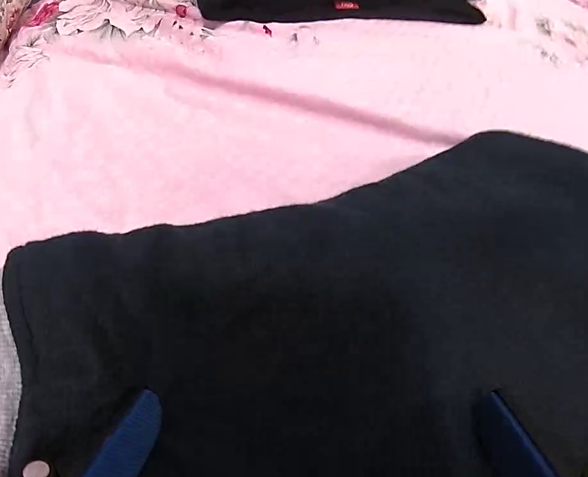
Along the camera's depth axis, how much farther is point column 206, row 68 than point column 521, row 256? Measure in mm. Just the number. 116
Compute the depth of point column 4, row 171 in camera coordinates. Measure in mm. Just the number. 191
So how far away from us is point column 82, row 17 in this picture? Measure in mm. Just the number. 310
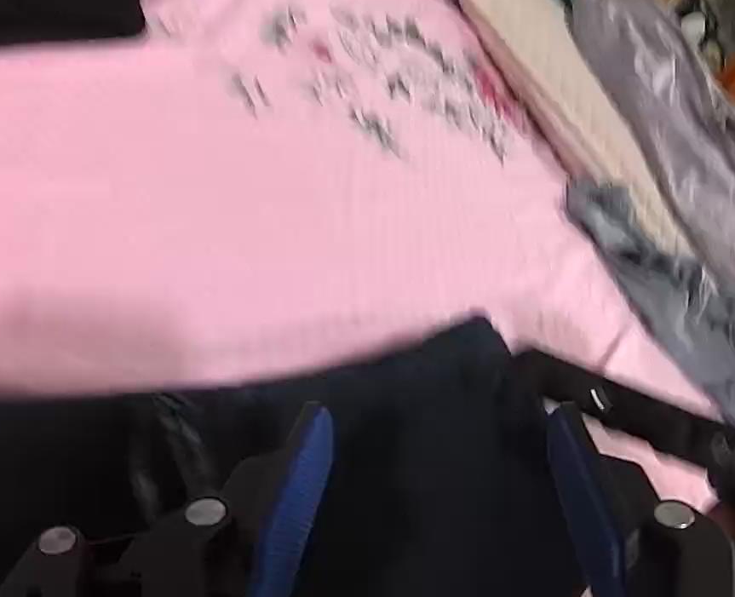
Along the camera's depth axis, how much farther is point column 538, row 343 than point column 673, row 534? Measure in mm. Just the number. 270
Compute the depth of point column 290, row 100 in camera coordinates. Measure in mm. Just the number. 338
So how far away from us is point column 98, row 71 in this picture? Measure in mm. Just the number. 253
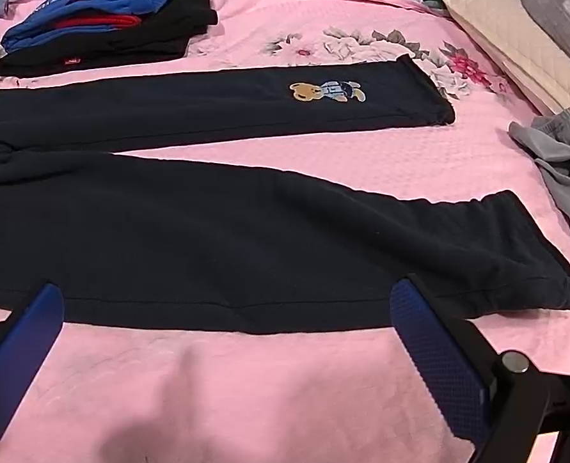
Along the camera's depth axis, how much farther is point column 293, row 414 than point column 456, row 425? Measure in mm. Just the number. 97
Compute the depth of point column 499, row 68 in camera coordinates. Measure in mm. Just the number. 517
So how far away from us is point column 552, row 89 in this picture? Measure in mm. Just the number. 408
